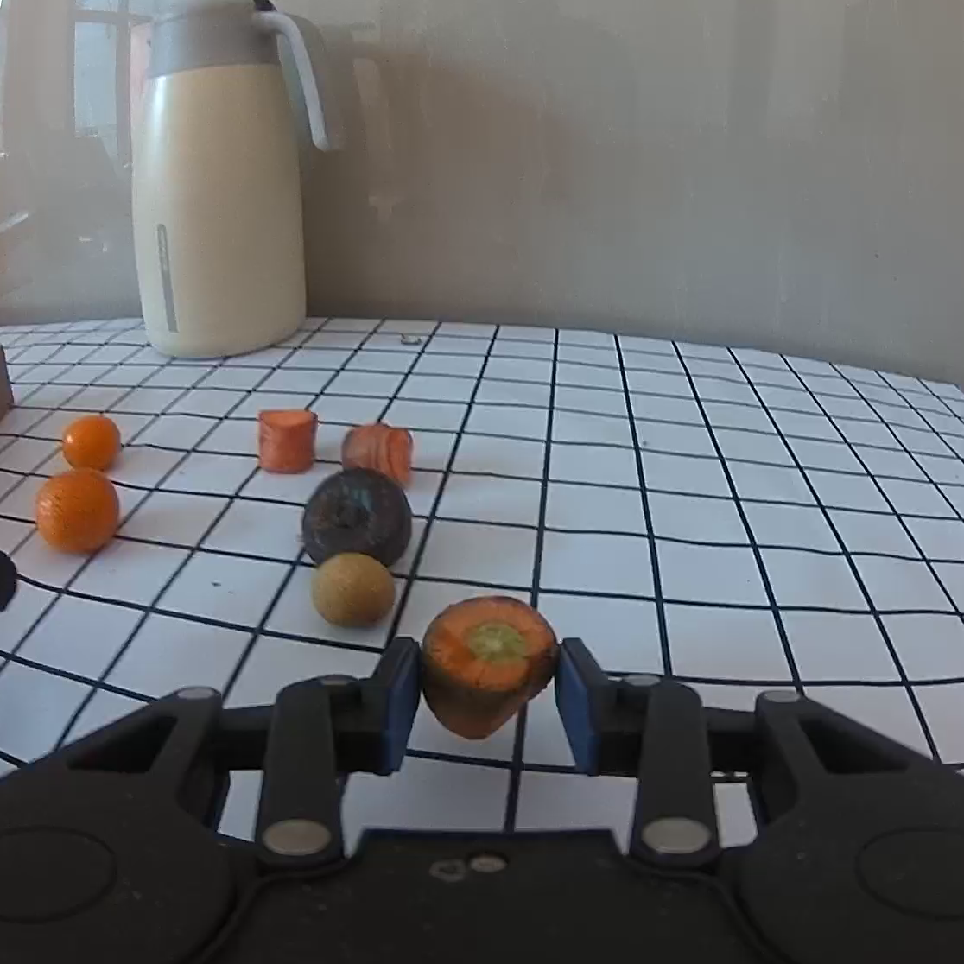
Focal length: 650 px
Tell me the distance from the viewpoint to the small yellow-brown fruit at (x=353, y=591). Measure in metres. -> 0.209 m.
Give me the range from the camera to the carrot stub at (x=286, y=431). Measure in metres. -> 0.300 m.
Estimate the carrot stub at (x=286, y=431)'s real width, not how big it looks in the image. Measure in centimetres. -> 2.8 cm.
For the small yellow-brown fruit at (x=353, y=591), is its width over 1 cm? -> Yes.
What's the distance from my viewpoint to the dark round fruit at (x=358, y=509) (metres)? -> 0.237 m.
